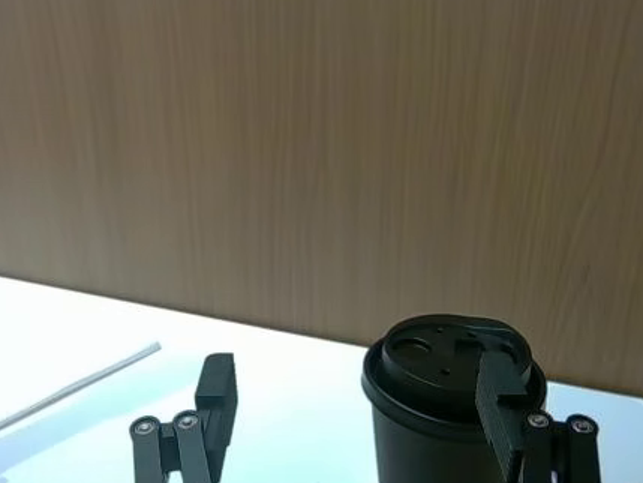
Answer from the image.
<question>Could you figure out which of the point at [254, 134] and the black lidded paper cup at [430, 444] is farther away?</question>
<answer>Looks like the point at [254, 134].</answer>
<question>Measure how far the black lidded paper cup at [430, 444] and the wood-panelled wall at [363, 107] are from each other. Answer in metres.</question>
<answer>About 0.248 m apart.</answer>
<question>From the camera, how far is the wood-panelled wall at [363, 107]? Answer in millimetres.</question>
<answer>Roughly 423 mm from the viewpoint.</answer>
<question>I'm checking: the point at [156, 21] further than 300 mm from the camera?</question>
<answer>Yes</answer>
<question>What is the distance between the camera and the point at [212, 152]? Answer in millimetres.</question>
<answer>Roughly 476 mm from the viewpoint.</answer>
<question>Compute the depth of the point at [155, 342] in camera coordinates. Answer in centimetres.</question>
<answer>46.8 cm from the camera.</answer>
